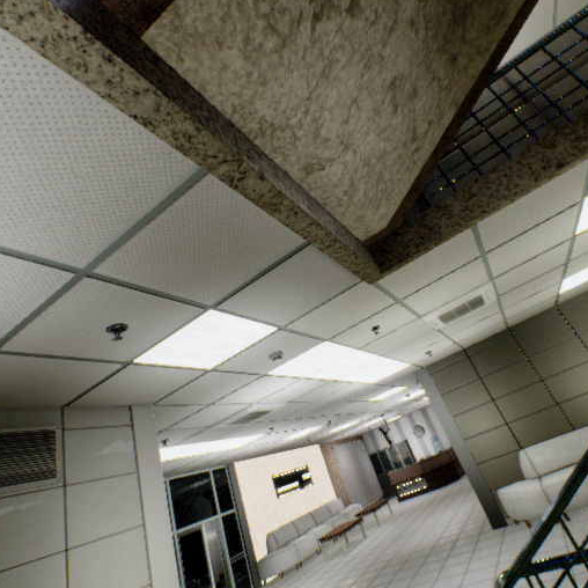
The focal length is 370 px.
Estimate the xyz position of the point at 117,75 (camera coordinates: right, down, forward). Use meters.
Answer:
(-0.58, -0.72, 1.21)

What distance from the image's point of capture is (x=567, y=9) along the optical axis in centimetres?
564

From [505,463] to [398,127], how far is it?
7.52m

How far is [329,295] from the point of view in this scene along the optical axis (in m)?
3.45

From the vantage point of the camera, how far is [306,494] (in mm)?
14322

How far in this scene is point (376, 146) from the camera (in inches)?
99.0

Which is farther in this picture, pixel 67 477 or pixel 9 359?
pixel 67 477

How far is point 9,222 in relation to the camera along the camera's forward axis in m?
1.67

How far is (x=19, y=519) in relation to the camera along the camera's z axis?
300 centimetres

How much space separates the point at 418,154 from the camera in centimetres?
294

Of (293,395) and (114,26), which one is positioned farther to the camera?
(293,395)

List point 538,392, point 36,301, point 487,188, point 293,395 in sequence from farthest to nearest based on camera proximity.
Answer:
point 538,392
point 293,395
point 487,188
point 36,301

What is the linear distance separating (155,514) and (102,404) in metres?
1.24

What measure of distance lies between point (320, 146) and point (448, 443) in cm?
2002

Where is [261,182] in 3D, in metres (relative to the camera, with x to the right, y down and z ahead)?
(-0.16, -0.55, 1.82)

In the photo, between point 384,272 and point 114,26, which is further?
point 384,272

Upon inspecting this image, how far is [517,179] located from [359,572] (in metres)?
8.66

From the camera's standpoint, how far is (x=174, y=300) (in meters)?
2.66

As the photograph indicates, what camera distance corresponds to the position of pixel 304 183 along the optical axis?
2.36 meters

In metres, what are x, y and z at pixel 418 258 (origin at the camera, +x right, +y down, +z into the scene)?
(1.16, -0.33, 3.39)

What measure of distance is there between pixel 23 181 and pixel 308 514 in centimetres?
1475

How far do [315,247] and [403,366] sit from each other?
5.76 meters

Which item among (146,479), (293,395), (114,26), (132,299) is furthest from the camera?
(293,395)
